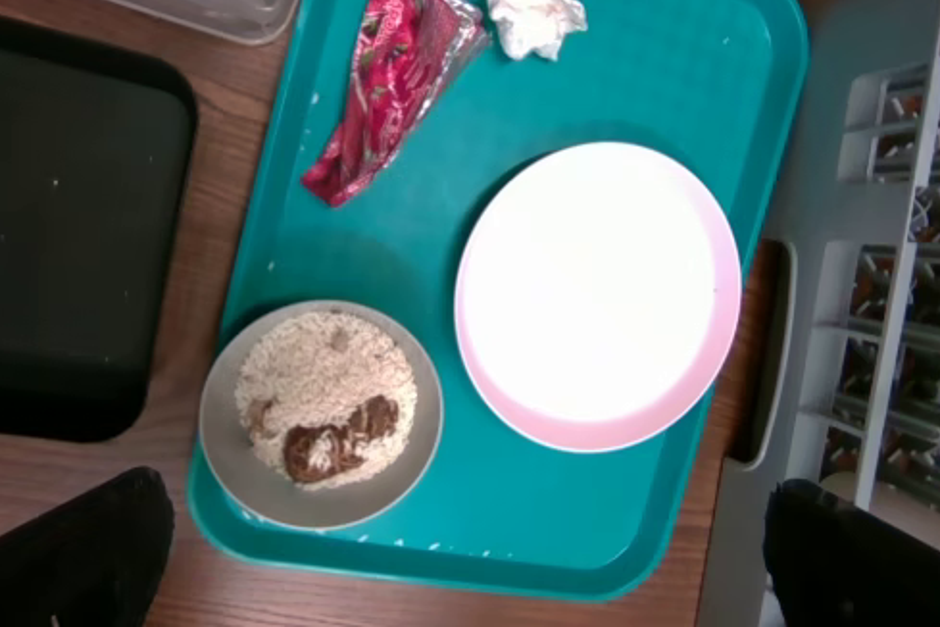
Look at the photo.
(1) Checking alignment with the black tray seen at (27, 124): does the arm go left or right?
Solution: left
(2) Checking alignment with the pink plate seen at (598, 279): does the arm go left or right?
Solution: right
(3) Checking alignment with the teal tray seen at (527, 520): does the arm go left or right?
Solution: right
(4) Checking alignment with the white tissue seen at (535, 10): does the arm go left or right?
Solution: right
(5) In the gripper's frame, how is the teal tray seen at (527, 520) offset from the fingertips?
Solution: Right: 1.4 inches; down: 9.5 inches; forward: 8.7 inches
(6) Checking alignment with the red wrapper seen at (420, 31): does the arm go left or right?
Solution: left
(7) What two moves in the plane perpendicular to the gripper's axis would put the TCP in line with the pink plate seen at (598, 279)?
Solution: Right: 3.1 inches; down: 3.8 inches
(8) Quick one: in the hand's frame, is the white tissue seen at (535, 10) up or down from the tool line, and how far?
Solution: Up: 2.2 inches
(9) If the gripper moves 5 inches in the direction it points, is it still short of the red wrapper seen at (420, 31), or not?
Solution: Yes
